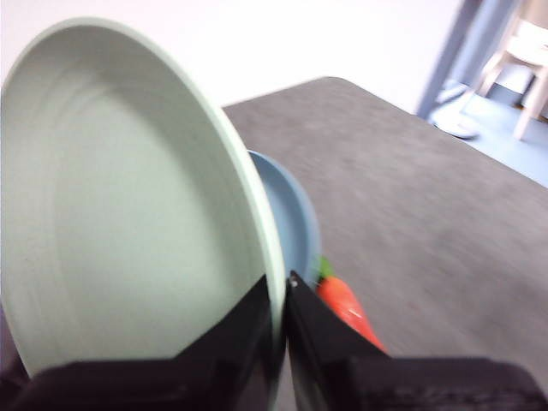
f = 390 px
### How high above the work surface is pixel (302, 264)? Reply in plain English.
Its height is 128 mm.

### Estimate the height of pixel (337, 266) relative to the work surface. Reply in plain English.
Its height is 0 mm.

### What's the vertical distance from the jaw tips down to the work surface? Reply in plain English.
The drop is 293 mm.

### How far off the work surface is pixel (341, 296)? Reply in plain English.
Its height is 34 mm.

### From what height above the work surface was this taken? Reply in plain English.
It's 400 mm up.

